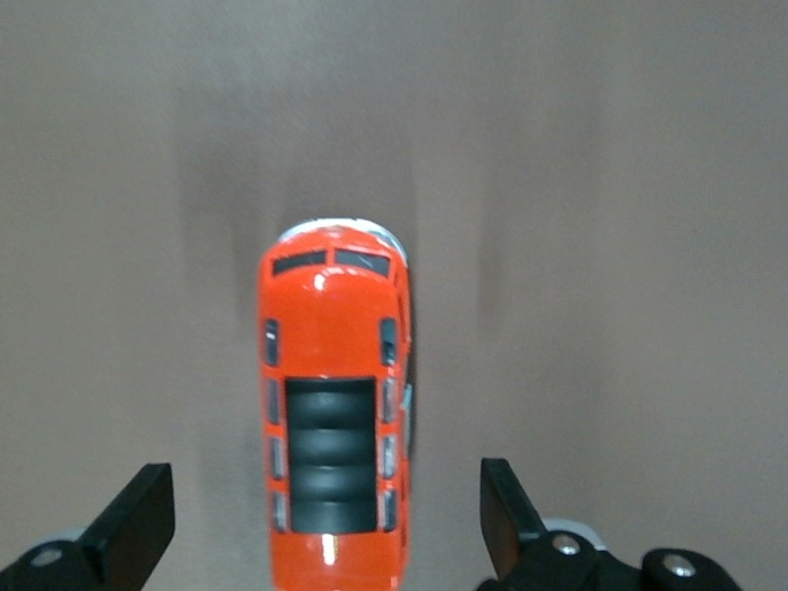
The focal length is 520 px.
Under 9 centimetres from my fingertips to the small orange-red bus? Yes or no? Yes.
